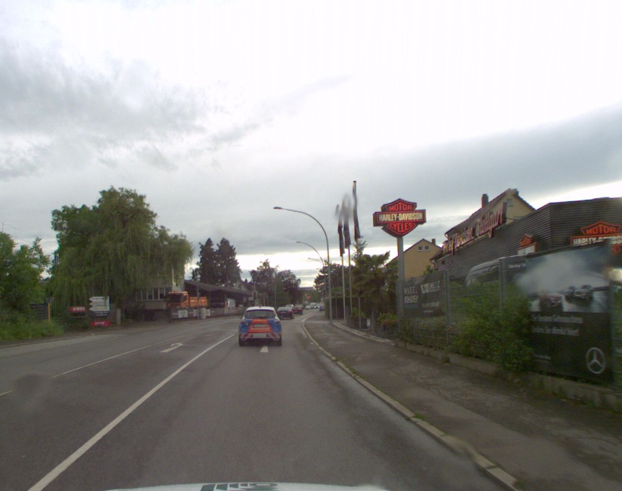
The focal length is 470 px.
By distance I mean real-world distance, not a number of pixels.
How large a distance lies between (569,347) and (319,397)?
3596 mm

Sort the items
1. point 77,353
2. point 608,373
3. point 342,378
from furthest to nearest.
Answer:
point 77,353
point 342,378
point 608,373

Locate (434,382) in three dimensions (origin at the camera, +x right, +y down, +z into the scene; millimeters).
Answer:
(2095, 2395, 8478)

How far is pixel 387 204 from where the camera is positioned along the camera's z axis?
18.8 meters

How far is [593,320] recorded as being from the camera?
6.80 meters

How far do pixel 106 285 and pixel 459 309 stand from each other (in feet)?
129

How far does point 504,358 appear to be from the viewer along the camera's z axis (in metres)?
8.58

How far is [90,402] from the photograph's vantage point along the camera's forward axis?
6.54 meters

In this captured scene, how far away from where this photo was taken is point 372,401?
23.6 feet

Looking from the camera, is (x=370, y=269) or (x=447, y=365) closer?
(x=447, y=365)

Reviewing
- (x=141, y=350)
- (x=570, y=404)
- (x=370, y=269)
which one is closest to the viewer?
(x=570, y=404)

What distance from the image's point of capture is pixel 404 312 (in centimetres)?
1502

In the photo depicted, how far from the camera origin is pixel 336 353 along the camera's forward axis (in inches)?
534

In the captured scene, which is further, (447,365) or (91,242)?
(91,242)

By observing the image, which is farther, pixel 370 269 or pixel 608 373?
pixel 370 269

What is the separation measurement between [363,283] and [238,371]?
48.1 ft

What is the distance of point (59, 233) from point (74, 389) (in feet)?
160

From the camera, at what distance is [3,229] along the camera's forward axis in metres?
27.4

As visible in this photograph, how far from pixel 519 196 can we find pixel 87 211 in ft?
140

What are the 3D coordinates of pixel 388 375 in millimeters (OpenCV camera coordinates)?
(1461, 2574, 9443)

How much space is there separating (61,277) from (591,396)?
144 ft

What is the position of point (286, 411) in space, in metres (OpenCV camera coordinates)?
(-0.37, 2.31, 6.45)

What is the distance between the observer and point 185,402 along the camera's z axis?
683cm
